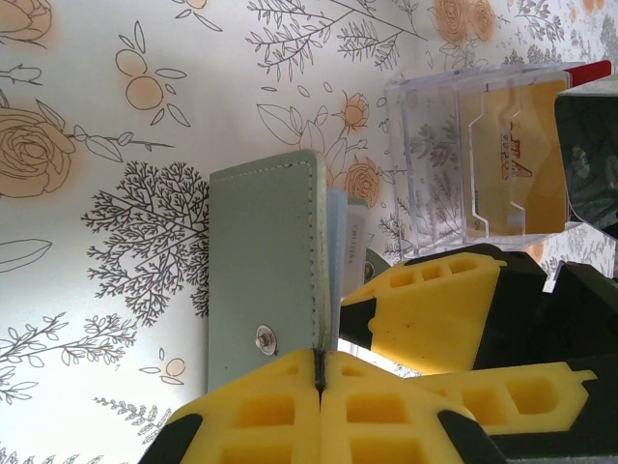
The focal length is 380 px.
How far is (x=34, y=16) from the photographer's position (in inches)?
4.32

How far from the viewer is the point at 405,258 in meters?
0.233

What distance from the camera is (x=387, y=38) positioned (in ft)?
0.678

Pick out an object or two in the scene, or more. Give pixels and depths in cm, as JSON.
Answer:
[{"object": "wallet", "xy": [266, 261], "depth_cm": 10.9}]

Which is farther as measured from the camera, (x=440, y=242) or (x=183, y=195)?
(x=440, y=242)

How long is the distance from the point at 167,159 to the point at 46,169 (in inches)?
1.47

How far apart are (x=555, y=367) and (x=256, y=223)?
0.281 ft

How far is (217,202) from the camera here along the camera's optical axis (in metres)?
0.136

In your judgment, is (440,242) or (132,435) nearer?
(132,435)

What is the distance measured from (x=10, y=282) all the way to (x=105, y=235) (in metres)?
0.029

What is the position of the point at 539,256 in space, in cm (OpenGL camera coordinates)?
(22.6, -2.4, -37.2)

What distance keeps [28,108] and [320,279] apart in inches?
3.97

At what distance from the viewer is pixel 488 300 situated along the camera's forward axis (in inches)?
5.51

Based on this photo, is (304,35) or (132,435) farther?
(304,35)

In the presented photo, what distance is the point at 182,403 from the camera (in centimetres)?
14.8

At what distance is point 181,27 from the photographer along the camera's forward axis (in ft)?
0.447

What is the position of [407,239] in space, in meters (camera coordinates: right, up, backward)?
(0.059, -0.004, -0.233)

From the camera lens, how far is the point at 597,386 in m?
0.081
